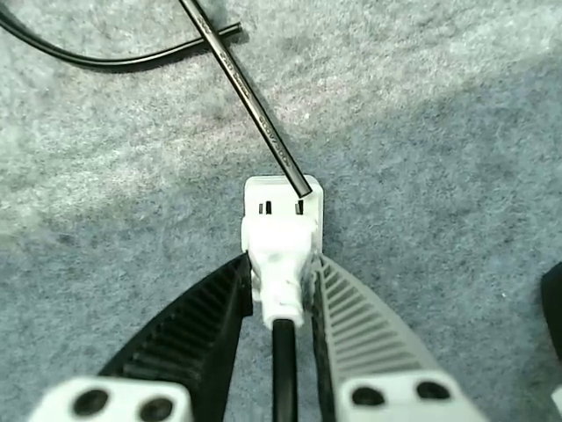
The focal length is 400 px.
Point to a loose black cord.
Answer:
[248,98]

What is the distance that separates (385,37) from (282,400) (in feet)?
0.438

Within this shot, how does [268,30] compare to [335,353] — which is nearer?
[335,353]

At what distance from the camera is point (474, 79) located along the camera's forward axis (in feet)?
0.528

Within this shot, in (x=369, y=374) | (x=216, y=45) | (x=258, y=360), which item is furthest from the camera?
(x=258, y=360)

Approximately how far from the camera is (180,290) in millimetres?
178

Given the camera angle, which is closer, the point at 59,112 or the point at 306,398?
the point at 59,112

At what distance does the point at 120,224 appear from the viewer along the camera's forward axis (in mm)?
168

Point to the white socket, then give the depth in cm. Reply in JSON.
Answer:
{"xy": [283, 207], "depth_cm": 14.5}

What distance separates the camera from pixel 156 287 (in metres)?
0.177

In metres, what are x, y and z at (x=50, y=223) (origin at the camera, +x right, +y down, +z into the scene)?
(-0.096, 0.005, 0.166)

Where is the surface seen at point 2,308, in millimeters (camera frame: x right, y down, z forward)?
(-123, 43, 175)

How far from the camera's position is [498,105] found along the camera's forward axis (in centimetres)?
16.4

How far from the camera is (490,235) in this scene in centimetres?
18.0

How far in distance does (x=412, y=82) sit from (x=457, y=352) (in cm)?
13.1

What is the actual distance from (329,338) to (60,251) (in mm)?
131

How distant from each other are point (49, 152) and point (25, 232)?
1.43 inches

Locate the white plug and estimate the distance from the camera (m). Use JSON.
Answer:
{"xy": [279, 277], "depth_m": 0.124}

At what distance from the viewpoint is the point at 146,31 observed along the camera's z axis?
0.149 m

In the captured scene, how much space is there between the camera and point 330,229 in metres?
0.175
